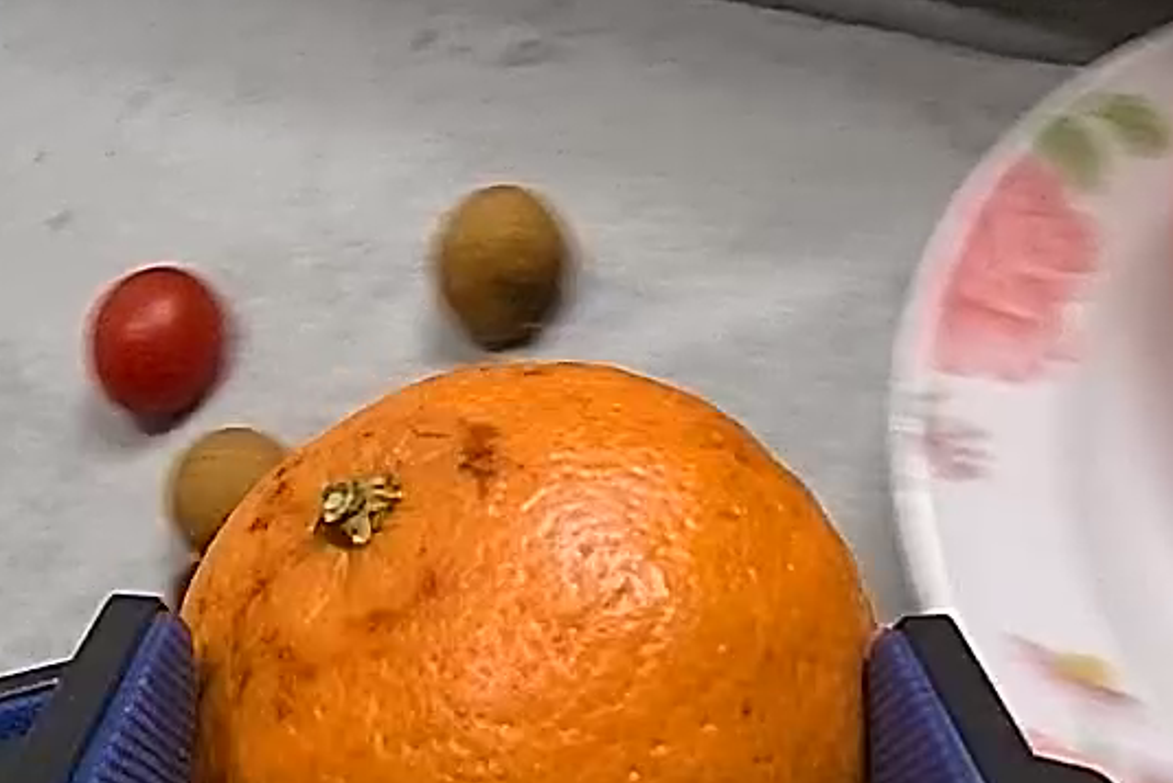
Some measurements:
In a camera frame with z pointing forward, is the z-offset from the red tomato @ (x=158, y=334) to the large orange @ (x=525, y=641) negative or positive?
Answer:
negative
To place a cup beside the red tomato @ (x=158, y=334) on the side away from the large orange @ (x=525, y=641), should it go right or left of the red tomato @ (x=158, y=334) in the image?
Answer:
left
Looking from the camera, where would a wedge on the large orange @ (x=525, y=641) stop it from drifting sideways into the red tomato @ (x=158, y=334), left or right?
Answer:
left
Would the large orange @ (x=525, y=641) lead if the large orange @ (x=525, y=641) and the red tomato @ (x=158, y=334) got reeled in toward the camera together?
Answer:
yes
